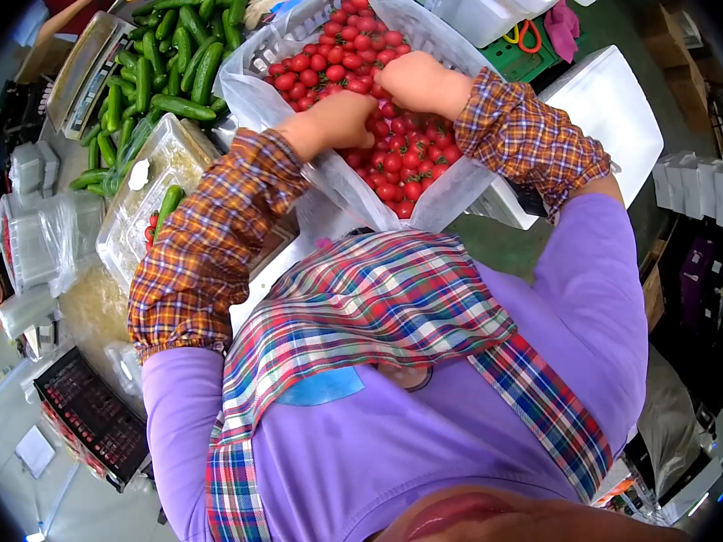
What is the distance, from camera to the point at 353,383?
0.167m

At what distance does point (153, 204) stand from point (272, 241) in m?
0.231

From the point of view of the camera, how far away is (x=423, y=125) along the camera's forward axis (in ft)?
1.183

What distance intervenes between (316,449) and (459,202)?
290 mm

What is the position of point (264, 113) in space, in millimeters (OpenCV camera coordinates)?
(-120, -196, 289)

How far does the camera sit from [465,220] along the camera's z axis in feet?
3.944

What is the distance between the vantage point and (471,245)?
4.115 ft

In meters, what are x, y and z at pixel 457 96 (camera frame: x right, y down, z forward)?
(0.101, -0.183, 0.237)

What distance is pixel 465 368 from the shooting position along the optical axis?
6.58 inches

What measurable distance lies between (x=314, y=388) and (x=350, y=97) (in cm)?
30.1

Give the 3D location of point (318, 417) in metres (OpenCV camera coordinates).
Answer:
(-0.026, 0.091, 0.154)

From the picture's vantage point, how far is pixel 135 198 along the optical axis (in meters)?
0.354

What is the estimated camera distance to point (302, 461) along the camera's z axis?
0.437 ft

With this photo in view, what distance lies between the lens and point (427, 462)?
0.128m

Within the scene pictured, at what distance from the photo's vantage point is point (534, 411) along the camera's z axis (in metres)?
0.133

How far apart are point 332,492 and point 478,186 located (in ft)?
1.096

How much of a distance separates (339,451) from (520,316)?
0.504ft
